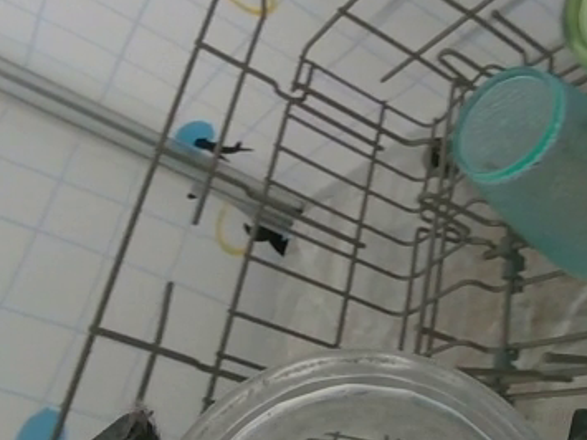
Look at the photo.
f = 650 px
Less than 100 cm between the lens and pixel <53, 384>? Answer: Yep.
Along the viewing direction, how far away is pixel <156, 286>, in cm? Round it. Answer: 81 cm.
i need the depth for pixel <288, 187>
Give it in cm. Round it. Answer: 87 cm.
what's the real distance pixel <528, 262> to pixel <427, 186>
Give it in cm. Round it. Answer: 17 cm.
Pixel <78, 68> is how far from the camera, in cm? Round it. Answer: 75 cm.
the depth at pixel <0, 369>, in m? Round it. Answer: 0.71 m.
